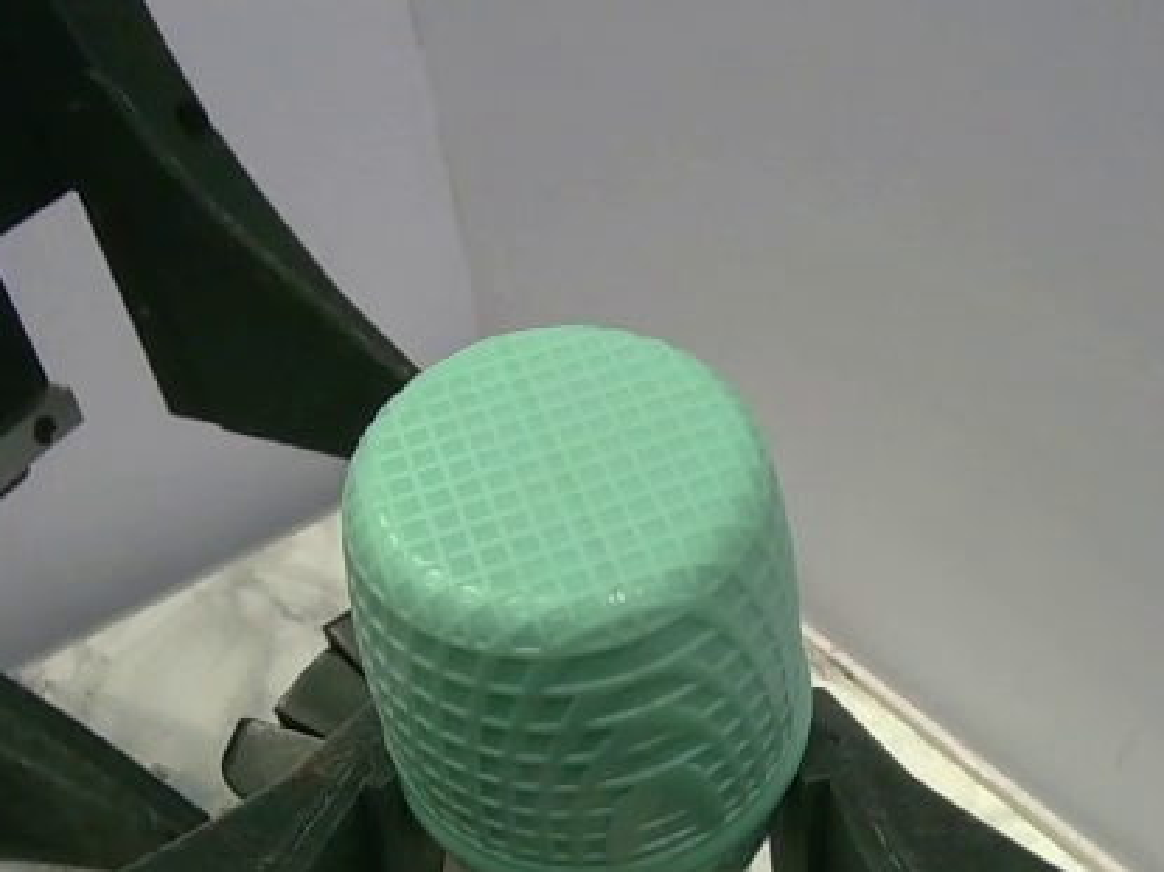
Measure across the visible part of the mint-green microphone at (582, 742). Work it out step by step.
Actual size ≈ 4.0 cm
Endpoints: (397, 766), (809, 714)
Size in pixels = √((809 - 397)² + (766 - 714)²) = 415 px
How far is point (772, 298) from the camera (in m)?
0.513
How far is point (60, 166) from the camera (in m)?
0.201
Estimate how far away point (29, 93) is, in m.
0.192
